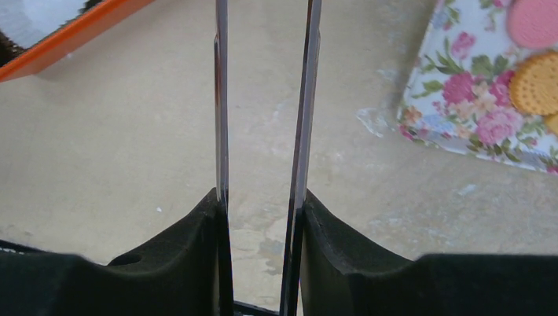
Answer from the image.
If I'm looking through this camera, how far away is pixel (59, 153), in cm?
32.4 centimeters
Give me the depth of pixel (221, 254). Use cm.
12.3 centimeters
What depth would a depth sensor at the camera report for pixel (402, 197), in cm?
32.5 centimeters
